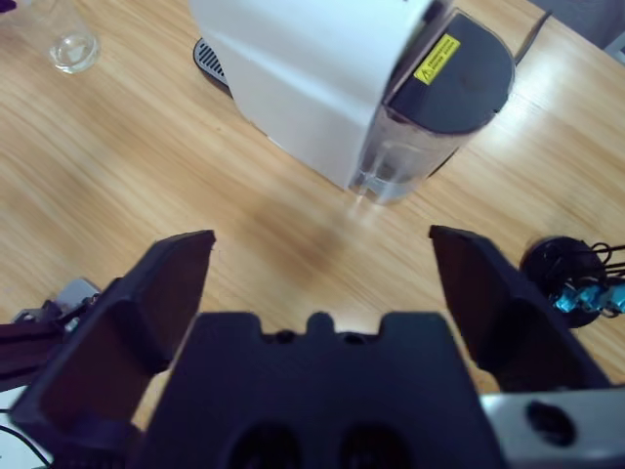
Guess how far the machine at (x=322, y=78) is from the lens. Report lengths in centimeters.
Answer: 21.4 cm from the camera.
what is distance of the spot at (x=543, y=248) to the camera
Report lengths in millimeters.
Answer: Roughly 351 mm from the viewpoint.
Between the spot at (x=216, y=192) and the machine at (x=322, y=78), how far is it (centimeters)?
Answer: It's about 20.5 cm.
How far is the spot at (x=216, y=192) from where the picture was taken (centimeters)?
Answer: It's about 36.0 cm away.
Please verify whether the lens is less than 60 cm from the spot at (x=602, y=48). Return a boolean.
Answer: False
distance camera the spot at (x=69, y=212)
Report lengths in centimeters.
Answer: Roughly 35.1 cm from the viewpoint.
